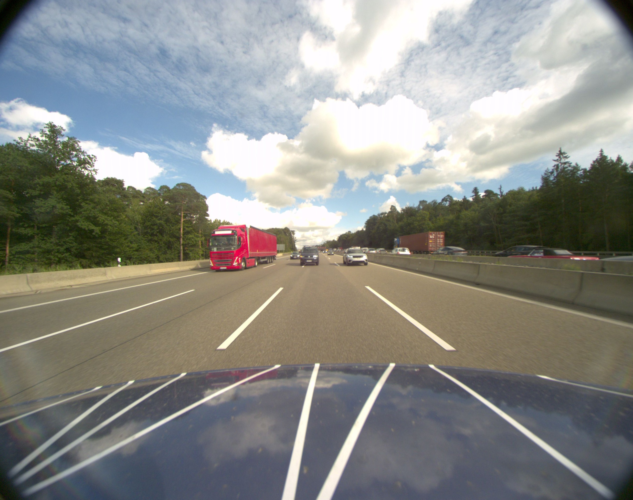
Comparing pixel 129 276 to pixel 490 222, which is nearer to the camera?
pixel 129 276

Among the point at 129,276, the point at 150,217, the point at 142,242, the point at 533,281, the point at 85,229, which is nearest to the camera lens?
the point at 533,281

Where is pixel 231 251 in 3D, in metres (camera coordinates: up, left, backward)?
(0.10, 6.98, -17.94)

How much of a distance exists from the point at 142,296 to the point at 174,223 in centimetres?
5675

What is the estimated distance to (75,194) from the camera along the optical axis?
105ft

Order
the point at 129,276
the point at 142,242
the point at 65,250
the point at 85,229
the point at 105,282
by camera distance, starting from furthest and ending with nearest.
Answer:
the point at 142,242, the point at 85,229, the point at 65,250, the point at 129,276, the point at 105,282

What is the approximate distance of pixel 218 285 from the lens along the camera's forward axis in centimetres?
1149

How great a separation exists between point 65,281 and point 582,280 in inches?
792

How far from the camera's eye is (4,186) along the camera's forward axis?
33672 mm

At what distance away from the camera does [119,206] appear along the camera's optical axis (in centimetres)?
3941

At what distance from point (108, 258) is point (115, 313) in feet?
146

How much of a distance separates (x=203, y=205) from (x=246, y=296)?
62.8 m

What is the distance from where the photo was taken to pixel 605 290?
5.01m

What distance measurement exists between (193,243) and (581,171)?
88641mm

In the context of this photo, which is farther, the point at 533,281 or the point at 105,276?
the point at 105,276

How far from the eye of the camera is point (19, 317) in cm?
631

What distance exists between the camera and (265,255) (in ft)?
86.6

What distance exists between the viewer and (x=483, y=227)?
63.0 meters

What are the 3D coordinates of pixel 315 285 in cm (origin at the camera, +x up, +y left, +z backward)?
(-155, 11, -1066)

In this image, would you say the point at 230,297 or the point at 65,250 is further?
the point at 65,250

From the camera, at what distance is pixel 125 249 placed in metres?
39.6

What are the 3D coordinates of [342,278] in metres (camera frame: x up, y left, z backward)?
(-1.48, -1.43, -12.69)

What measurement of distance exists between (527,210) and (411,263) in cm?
5651
